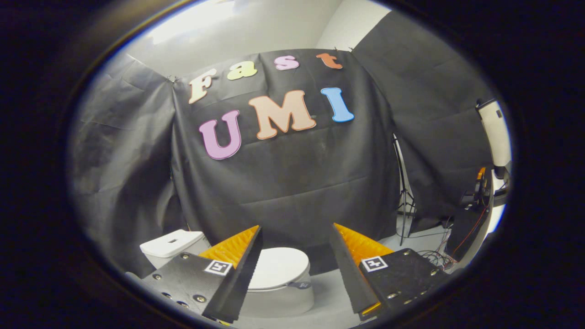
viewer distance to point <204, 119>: 82 cm
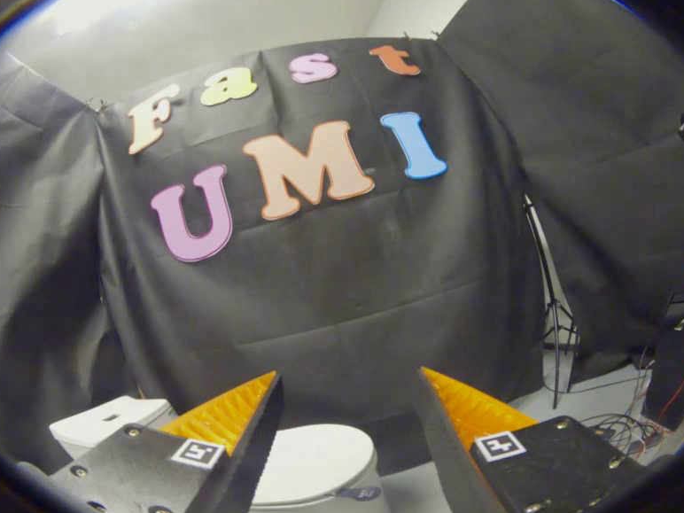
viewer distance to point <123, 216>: 83 cm
